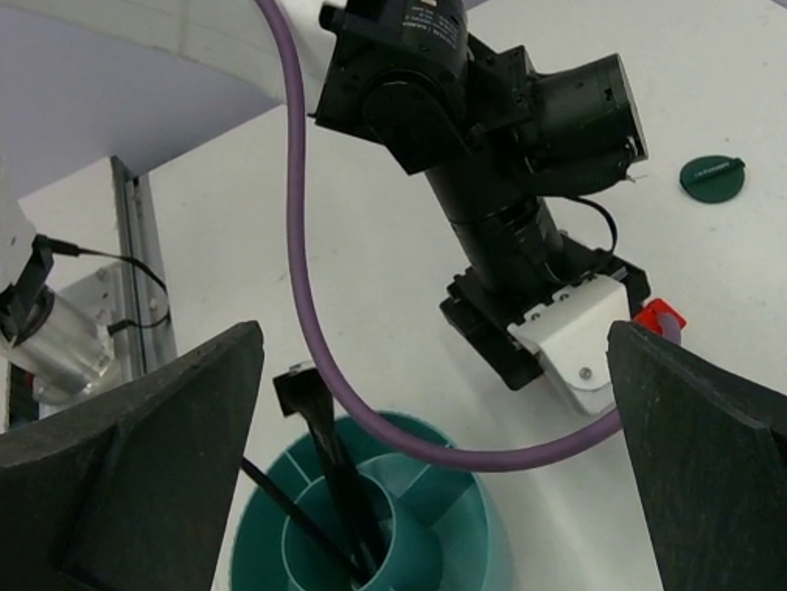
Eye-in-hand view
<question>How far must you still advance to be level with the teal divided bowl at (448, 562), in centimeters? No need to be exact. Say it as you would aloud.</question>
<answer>two centimetres</answer>
